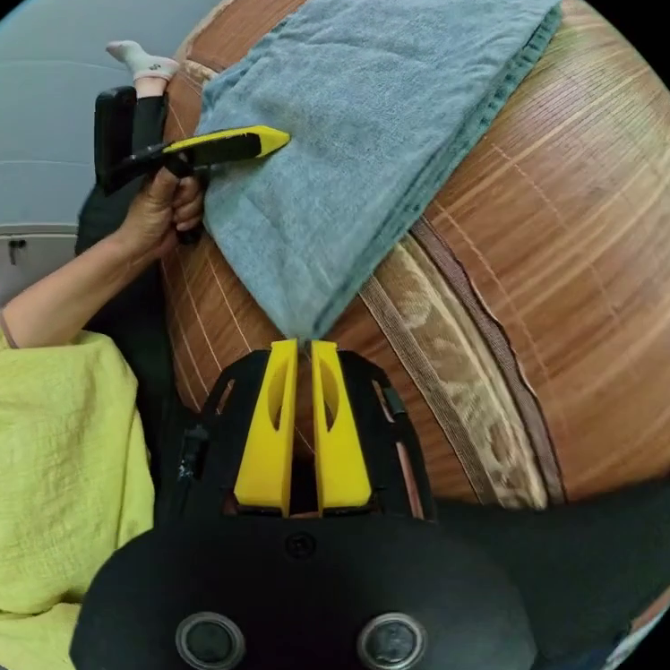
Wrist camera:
The point at (105, 380) is farther from the camera than the point at (459, 371) by 2.8 inches.
Taking depth into account, the point at (356, 309) and the point at (155, 302) are 12.9 inches apart.
As far as I can tell, the point at (155, 302) is 12.5 inches from the camera.
Between the point at (304, 143) and the point at (227, 167), the nearer to the camera turns out to be the point at (304, 143).
The distance from the camera to the point at (356, 309) is 6.5 inches.
The point at (459, 371) and the point at (105, 380) sit about 13.8 inches from each other.
The camera is separated from the point at (302, 164) by 6.2 inches.
The vector from the point at (302, 164) to the point at (227, 167) has a length of 3.5 inches.
